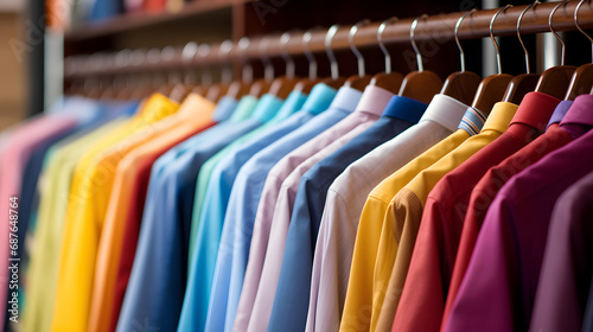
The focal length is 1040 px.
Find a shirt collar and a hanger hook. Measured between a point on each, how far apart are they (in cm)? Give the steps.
Shirt collar: at (445, 112), depth ≈ 137.7 cm
Hanger hook: at (493, 39), depth ≈ 140.5 cm
Difference across the image ≈ 12.1 cm
Depth difference = 140.5 - 137.7 = 2.8 cm
Total distance = sqrt(difference across the image^2 + depth difference^2) = sqrt(12.1^2 + 2.8^2) = 12.4 cm
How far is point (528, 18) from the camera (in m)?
1.341
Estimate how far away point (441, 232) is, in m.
1.211
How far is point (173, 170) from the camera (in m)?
1.579
